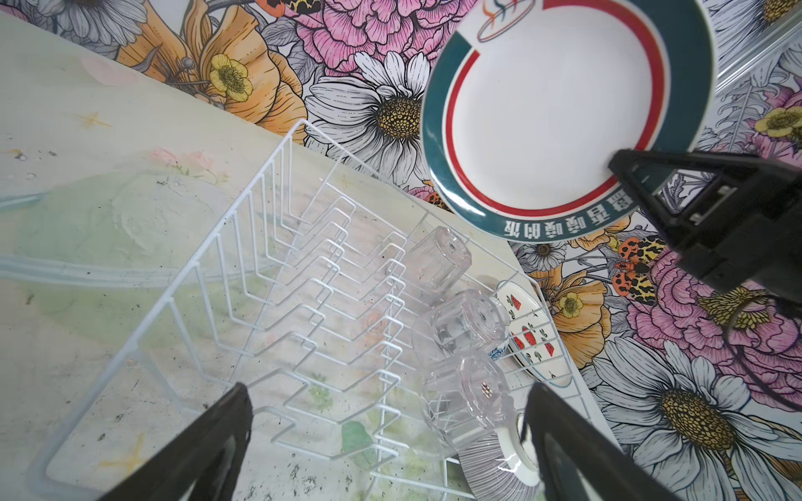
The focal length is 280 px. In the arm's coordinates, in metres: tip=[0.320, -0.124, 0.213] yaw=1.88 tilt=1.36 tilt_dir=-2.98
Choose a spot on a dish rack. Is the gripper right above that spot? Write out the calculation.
Dish rack: at (282, 310)
Going straight down, the gripper lands at: (229, 500)
Offset right in the picture ≈ -0.005 m (as if seen from straight overhead; perspective puts the point's pixel right of the landing spot)
Offset up in the picture ≈ 0.150 m
Picture right, in the arm's axes = (cos(yaw), sin(yaw)) = (cos(1.88), sin(1.88)) = (-0.304, 0.953)
Picture up, in the arm's axes = (-sin(yaw), cos(yaw)) = (-0.953, -0.304)
Move = offset right * picture right + offset up * picture up = -0.005 * (-0.304, 0.953) + 0.150 * (-0.953, -0.304) = (-0.141, -0.050) m
Goal = tip + move = (0.320, -0.124) + (-0.141, -0.050) = (0.179, -0.174) m
Distance to move = sqrt((-0.141)^2 + (-0.050)^2) = 0.150 m
Lined up (within 0.02 m)? 0.150 >= 0.02, so no
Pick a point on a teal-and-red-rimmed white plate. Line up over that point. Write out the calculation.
Teal-and-red-rimmed white plate: at (561, 82)
Going straight down, the gripper lands at: (229, 500)
Offset right in the picture ≈ 0.089 m
Offset up in the picture ≈ 0.205 m
Picture right, in the arm's axes = (cos(yaw), sin(yaw)) = (cos(1.88), sin(1.88)) = (-0.304, 0.953)
Picture up, in the arm's axes = (-sin(yaw), cos(yaw)) = (-0.953, -0.304)
Move = offset right * picture right + offset up * picture up = 0.089 * (-0.304, 0.953) + 0.205 * (-0.953, -0.304) = (-0.222, 0.022) m
Goal = tip + move = (0.320, -0.124) + (-0.222, 0.022) = (0.098, -0.102) m
Distance to move = sqrt((-0.222)^2 + 0.022^2) = 0.223 m
Lined up already (within 0.02 m)? 0.223 >= 0.02, so no
